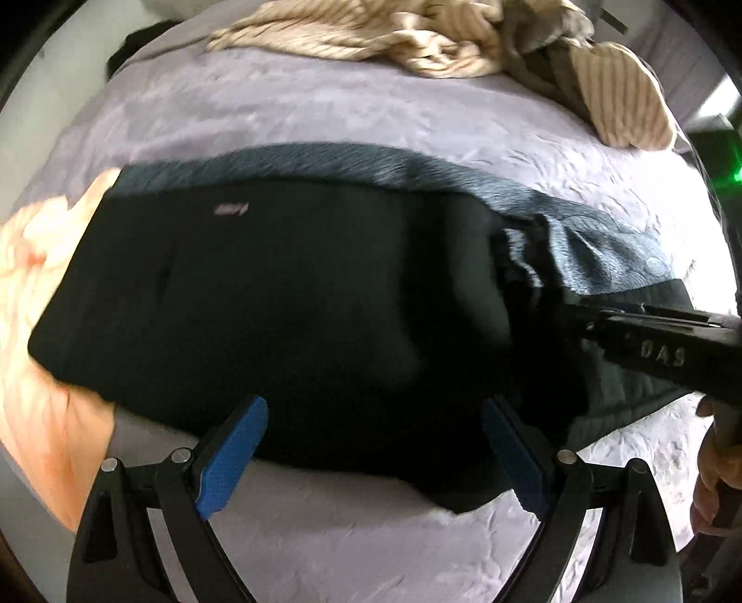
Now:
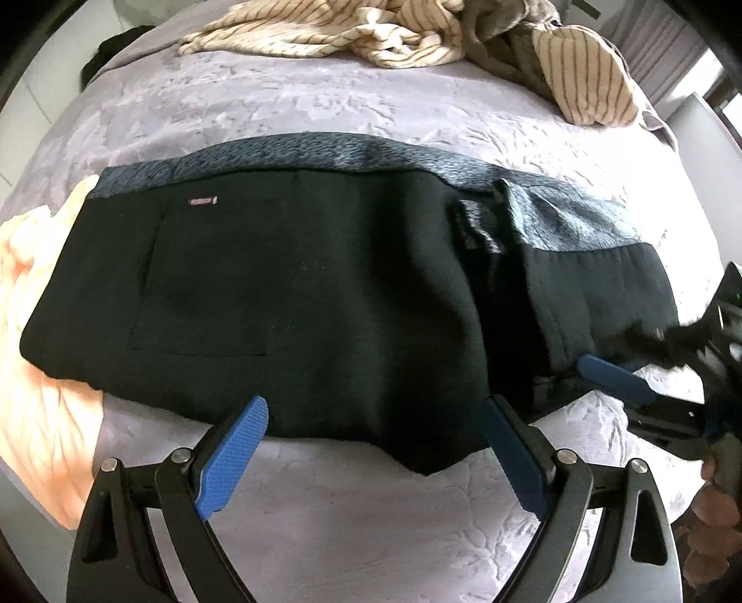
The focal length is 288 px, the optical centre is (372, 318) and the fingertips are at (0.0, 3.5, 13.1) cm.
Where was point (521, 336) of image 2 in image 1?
[556, 377]
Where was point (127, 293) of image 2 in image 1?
[143, 299]
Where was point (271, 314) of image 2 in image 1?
[297, 336]
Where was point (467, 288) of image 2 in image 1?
[506, 324]
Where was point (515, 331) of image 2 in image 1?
[550, 372]
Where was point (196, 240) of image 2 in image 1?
[221, 251]
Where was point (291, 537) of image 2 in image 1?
[306, 563]
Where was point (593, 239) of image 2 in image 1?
[625, 280]
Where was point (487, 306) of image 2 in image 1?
[524, 343]
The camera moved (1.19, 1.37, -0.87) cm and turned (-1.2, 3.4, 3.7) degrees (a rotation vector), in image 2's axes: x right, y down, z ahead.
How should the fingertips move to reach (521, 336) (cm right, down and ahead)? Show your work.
In image 1: (556, 377)
Lens distortion: too large to triangulate
Estimated depth ≈ 15.7 cm
Right of the camera ≈ 9.0 cm
Down from the camera ≈ 1.1 cm
Offset = (right, down, depth) - fingertips = (9.0, 1.1, 15.7) - (0.0, 3.5, 13.1) = (9.0, -2.4, 2.6) cm
Would closing now pinch that exact spot? no
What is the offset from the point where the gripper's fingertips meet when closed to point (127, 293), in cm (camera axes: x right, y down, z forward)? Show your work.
In image 1: (143, 299)
Lens distortion: too large to triangulate
Estimated depth ≈ 14.5 cm
Right of the camera ≈ -17.1 cm
Down from the camera ≈ -1.7 cm
Offset = (right, down, depth) - fingertips = (-17.1, -1.7, 14.5) - (0.0, 3.5, 13.1) = (-17.1, -5.2, 1.4) cm
Would closing now pinch that exact spot? no
